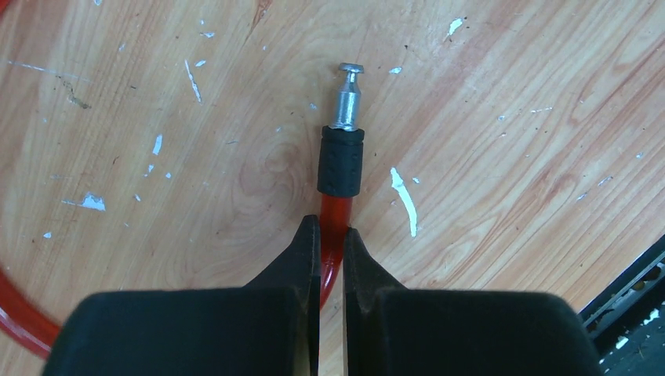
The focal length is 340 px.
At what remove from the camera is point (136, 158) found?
140 millimetres

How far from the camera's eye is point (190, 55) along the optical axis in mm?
127

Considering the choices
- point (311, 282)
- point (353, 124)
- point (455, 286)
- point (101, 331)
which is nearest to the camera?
point (101, 331)

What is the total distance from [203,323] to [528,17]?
145 millimetres

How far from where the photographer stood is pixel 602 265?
0.524 feet

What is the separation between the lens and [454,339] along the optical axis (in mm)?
32

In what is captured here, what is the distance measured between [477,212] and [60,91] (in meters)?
0.18

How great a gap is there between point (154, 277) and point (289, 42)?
0.12m

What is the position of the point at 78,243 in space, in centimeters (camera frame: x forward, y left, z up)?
(15.3, 11.9, -2.4)

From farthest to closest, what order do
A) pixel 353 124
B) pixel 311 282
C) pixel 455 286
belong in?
pixel 455 286, pixel 353 124, pixel 311 282

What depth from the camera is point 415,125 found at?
137mm

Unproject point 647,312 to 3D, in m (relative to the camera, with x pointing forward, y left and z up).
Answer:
(0.171, -0.158, -0.062)

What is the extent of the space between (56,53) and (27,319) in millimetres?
130

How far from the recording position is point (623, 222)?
15.2 centimetres

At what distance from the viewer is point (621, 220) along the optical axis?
5.98 inches

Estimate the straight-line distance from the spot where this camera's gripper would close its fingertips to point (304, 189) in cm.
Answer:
2.4

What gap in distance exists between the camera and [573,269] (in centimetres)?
16.0

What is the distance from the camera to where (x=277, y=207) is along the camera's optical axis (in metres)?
0.15

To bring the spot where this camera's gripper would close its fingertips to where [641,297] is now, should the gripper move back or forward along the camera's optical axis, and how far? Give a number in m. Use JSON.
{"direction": "forward", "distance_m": 0.019}

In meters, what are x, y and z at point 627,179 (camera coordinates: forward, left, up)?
(0.145, -0.126, 0.005)

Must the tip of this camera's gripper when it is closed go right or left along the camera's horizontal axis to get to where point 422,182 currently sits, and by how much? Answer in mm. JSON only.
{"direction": "right", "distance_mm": 36}

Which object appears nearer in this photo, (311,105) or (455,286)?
(311,105)

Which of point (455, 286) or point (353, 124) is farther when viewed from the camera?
point (455, 286)

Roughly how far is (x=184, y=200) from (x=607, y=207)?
0.613 feet

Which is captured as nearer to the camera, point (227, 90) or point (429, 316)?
point (429, 316)

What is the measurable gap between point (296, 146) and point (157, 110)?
0.06m

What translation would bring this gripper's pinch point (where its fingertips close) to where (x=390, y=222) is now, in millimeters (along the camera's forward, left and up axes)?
(2, -24, 5)
